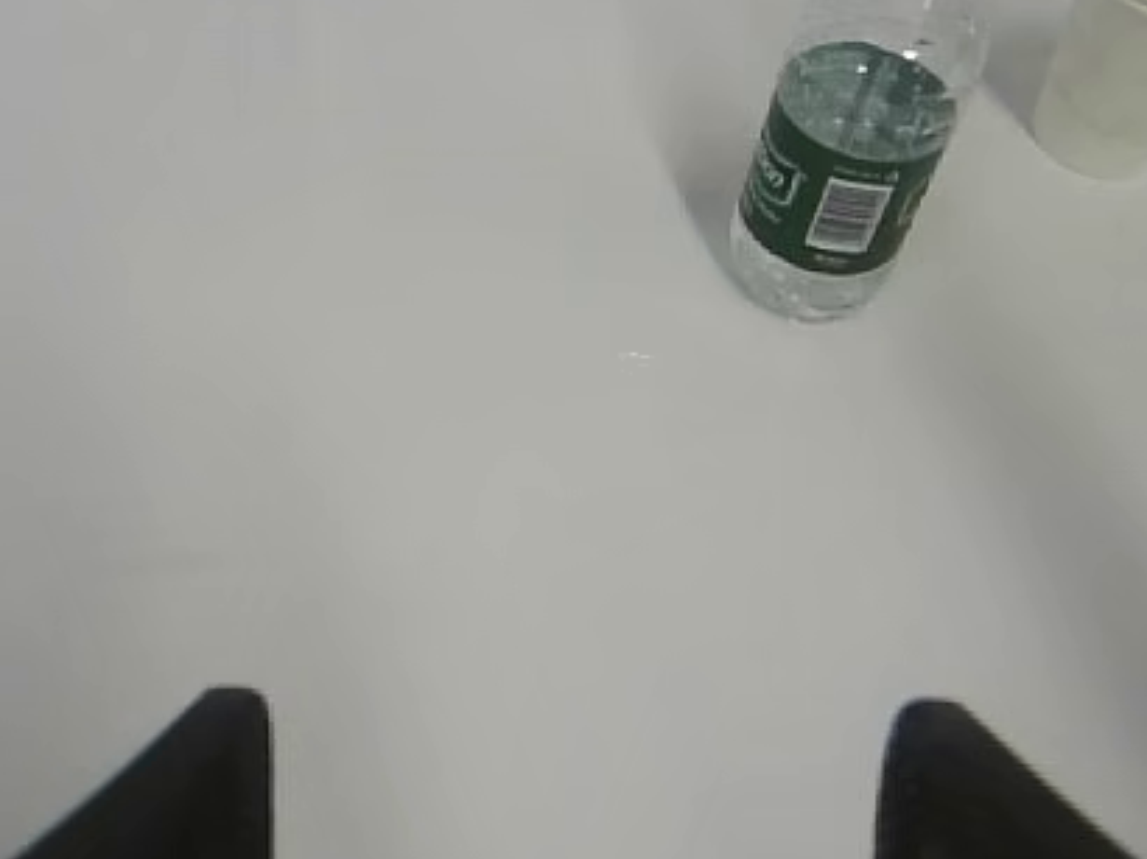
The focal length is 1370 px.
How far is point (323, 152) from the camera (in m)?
0.489
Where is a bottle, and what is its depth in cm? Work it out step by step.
Position in the image: (891, 43)
Edges: (802, 26), (962, 100)
Size in the image = √((962 − 802)² + (100 − 26)²) = 176 px
True size ≈ 5.0 cm
Depth = focal length × true size ÷ size in the image = 1370 × 5.0 ÷ 176 = 38.9 cm
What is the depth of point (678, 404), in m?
0.437
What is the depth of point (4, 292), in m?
0.432
